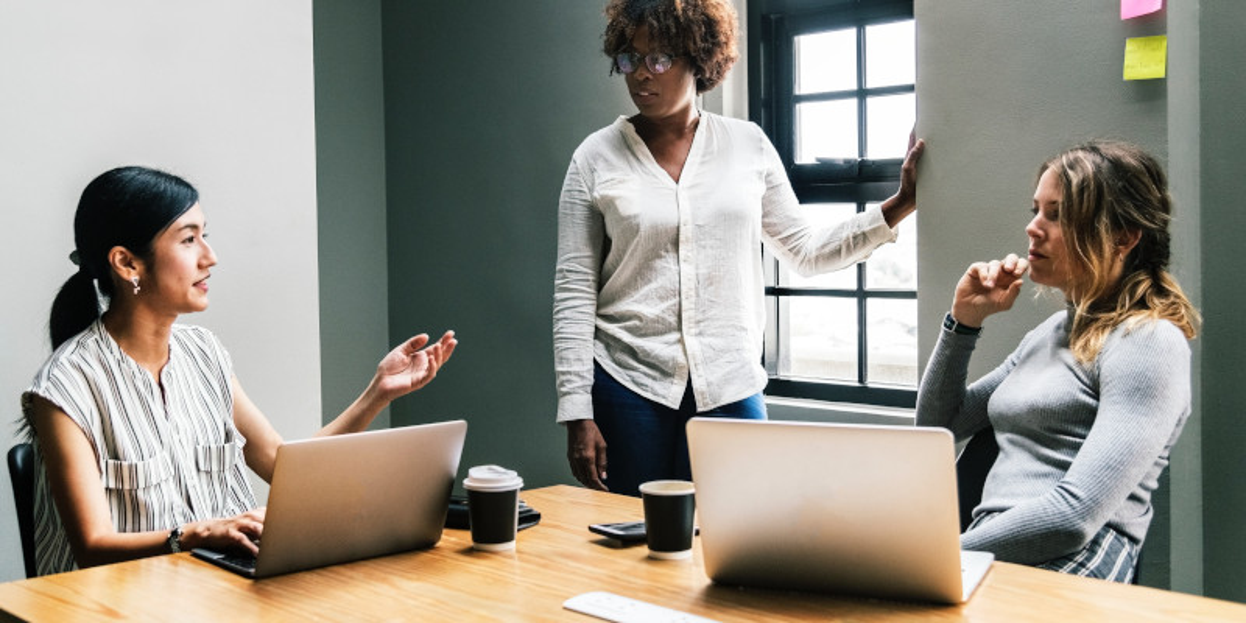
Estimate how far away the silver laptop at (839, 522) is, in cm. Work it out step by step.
Endpoints: (701, 542), (993, 555)
Physical size ≈ 34.2 cm
Apparent size = sqrt((993 - 701)^2 + (555 - 542)^2) = 292 px
Focal length ≈ 1080 px
Distance from the camera = focal length * physical size / apparent size = 1080 * 34.2 / 292 = 126.5 cm
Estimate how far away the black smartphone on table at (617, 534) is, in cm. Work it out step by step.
Endpoints: (588, 529), (645, 526)
Physical size ≈ 8.6 cm
Apparent size = sqrt((645 - 588)^2 + (529 - 526)^2) = 57 px
Distance from the camera = focal length * physical size / apparent size = 1080 * 8.6 / 57 = 162.9 cm
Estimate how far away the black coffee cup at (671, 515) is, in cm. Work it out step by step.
Endpoints: (668, 480), (668, 559)
Physical size ≈ 11.0 cm
Apparent size = 559 - 480 = 79 px
Distance from the camera = focal length * physical size / apparent size = 1080 * 11.0 / 79 = 150.4 cm
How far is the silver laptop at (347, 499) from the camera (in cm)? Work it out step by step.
Endpoints: (192, 551), (448, 506)
Physical size ≈ 35.6 cm
Apparent size = sqrt((448 - 192)^2 + (551 - 506)^2) = 260 px
Distance from the camera = focal length * physical size / apparent size = 1080 * 35.6 / 260 = 147.9 cm
